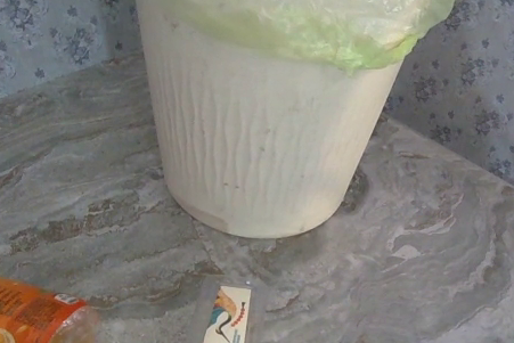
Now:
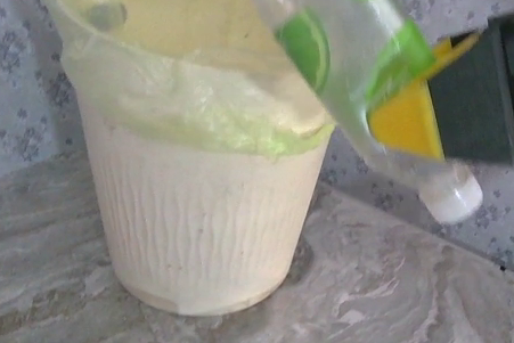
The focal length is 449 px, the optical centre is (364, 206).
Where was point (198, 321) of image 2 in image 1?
[252, 244]
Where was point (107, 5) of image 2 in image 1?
out of view
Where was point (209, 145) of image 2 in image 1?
[282, 51]
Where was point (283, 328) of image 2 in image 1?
[336, 258]
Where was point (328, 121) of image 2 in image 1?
[412, 32]
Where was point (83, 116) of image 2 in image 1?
[142, 11]
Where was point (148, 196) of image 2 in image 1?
[209, 107]
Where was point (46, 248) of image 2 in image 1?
[99, 157]
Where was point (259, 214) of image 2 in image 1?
[325, 136]
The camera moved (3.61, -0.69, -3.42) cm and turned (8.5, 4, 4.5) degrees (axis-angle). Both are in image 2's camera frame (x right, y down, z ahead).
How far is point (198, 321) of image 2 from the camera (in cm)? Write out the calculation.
Match in image 1: (252, 244)
Lens distortion: small
Corrected for the turn = (252, 244) rotated by (-8.5, -4, -4.5) degrees = (221, 324)
Disparity in x = 221 - 198 = 23 px
Pixels from centre = 221 - 364 = -143 px
Depth = (focal length × move right - pixels from centre × move ahead) / disparity = (449 × 3.61 - (-143) × (-3.42)) / 23 = (1620.89 - 489.06) / 23 = 1131.83 / 23 = 49.2 cm
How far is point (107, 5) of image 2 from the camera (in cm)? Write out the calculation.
Match in image 1: out of view, so can't triangulate
Estimated depth ≈ 42.8 cm
